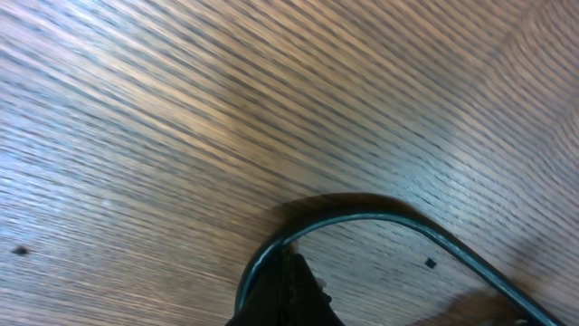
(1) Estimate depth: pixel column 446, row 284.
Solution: 11.5 centimetres
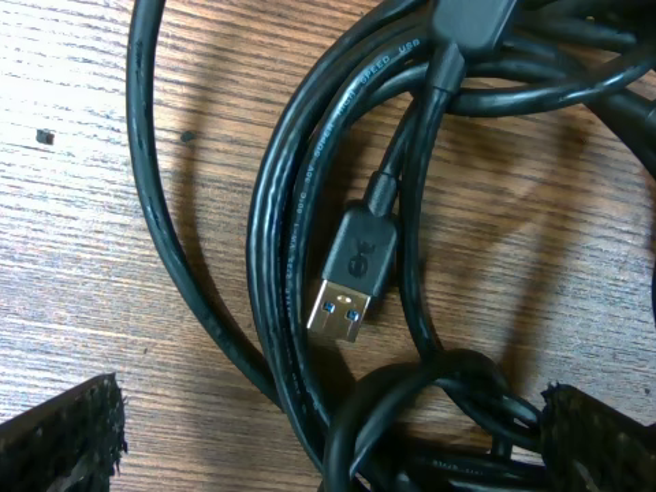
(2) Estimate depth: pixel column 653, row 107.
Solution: 8.4 centimetres
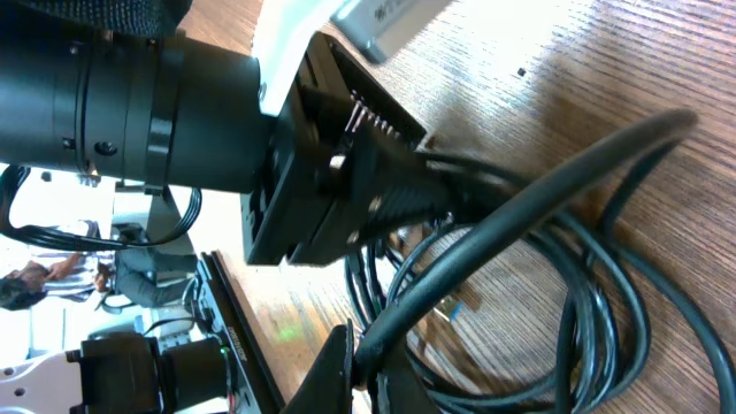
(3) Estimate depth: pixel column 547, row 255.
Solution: 16.4 centimetres
